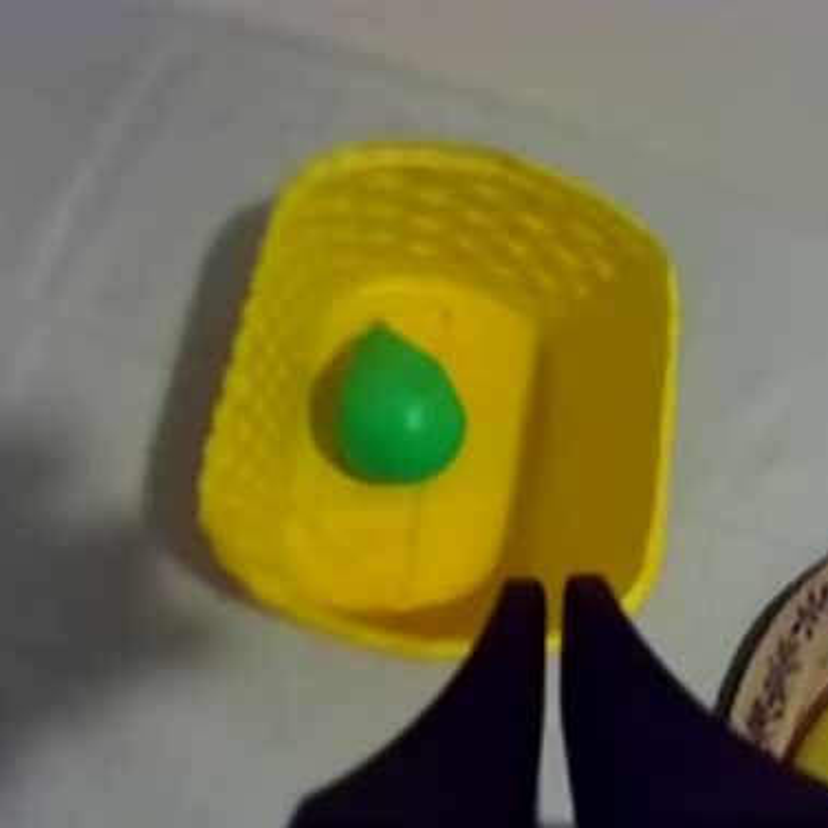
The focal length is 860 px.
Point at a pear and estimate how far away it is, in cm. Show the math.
Position in the image: (395, 406)
Edges: (400, 335), (400, 483)
Apparent span = 483 − 335 = 148 px
Real span ≈ 7.3 cm
Depth = focal length × real span ÷ apparent span = 860 × 7.3 ÷ 148 = 42.4 cm
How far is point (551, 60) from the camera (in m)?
0.510
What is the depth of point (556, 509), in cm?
43.7
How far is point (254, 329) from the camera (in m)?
0.350
